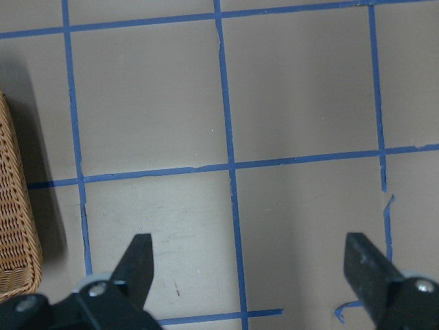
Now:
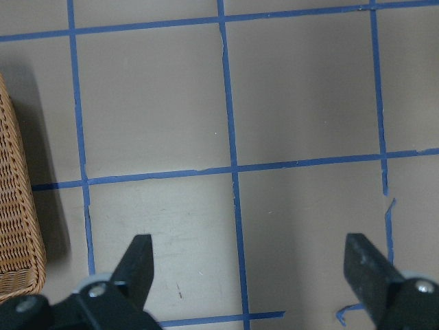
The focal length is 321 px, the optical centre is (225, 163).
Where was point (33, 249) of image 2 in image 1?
[29, 248]
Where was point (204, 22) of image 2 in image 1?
[200, 18]
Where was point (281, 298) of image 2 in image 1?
[279, 296]
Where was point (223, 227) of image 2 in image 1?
[221, 224]
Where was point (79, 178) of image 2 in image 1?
[75, 176]
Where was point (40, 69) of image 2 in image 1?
[34, 66]
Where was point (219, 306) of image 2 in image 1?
[217, 304]
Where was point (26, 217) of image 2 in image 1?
[21, 216]
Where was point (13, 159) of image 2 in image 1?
[7, 158]
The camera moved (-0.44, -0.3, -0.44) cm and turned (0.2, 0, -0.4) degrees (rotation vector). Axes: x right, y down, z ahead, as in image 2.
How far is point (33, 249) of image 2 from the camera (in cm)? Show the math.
In image 1: (29, 248)
Lens distortion: small
Without the rotation = (29, 248) rotated by (-0.2, 0, 0.4) degrees = (28, 248)
Parallax in x = 28 − 33 = -5 px, too small to triangulate
Depth by eye ≈ 46.5 cm
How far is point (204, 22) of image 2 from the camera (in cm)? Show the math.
In image 1: (200, 18)
Lens distortion: small
Without the rotation = (200, 18) rotated by (-0.2, 0, 0.4) degrees = (201, 19)
Parallax in x = 201 − 204 = -3 px, too small to triangulate
Depth by eye ≈ 51.0 cm
